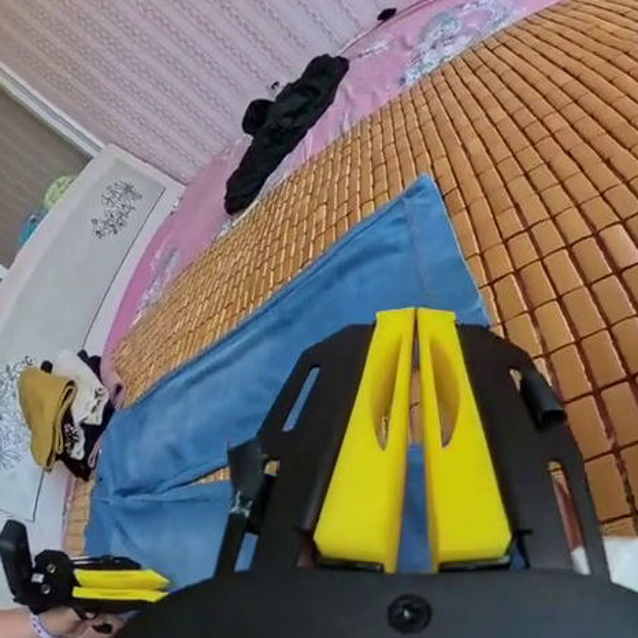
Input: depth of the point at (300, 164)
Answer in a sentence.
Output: The z-distance from the camera to the point at (300, 164) is 0.86 meters.
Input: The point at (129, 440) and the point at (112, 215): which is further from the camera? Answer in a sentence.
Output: Of the point at (129, 440) and the point at (112, 215), the one farther from the camera is the point at (112, 215).
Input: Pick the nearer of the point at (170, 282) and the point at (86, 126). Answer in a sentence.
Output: Depth-wise, of the point at (170, 282) and the point at (86, 126), the nearer is the point at (170, 282).
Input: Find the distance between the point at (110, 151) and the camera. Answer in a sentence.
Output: The camera sees the point at (110, 151) at a depth of 1.84 meters.
